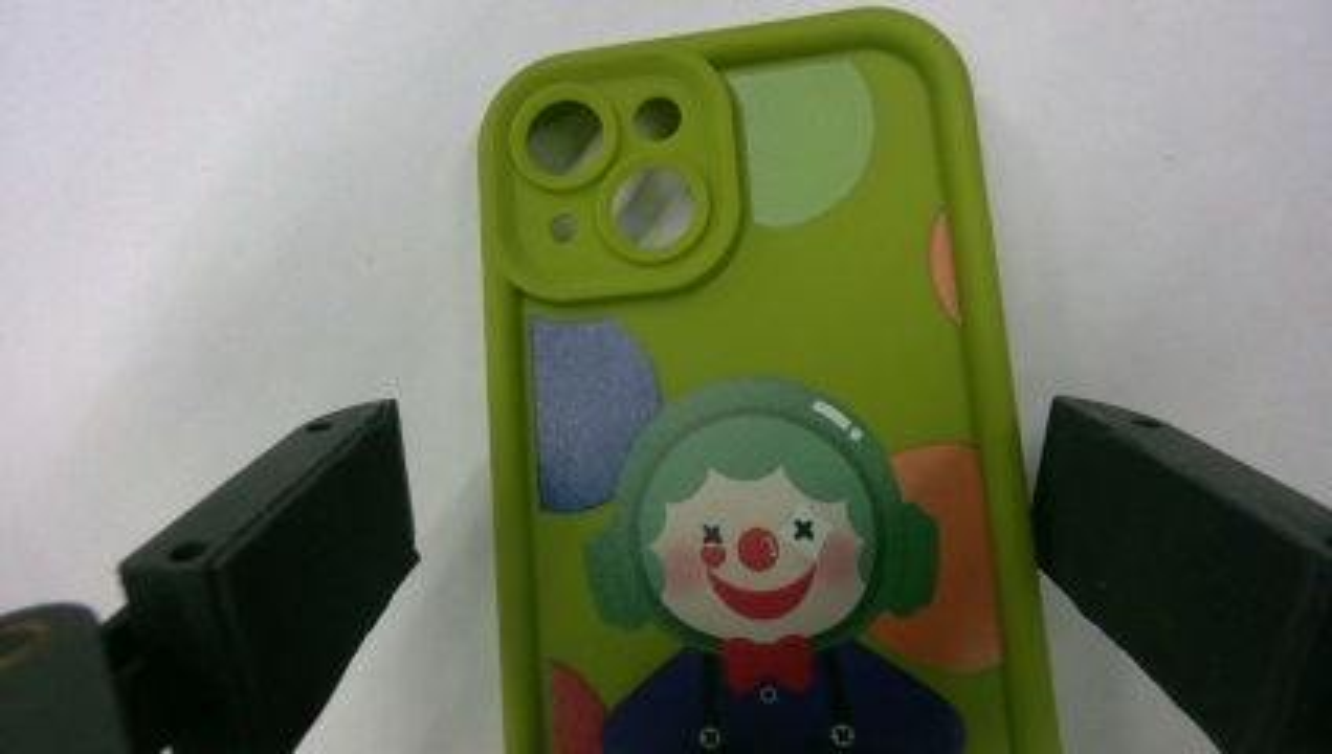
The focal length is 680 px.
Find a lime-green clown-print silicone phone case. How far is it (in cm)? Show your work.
Location: (771, 598)
Opposite edges: (492, 406), (1009, 378)
Span in the image = √((1009 - 492)² + (406 - 378)²) = 518 px
Physical span ≈ 7.7 cm
Distance = focal length × physical span / span in the image = 680 × 7.7 / 518 = 10.1 cm
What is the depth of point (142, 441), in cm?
13.0
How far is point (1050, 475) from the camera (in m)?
0.093
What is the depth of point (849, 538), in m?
0.097
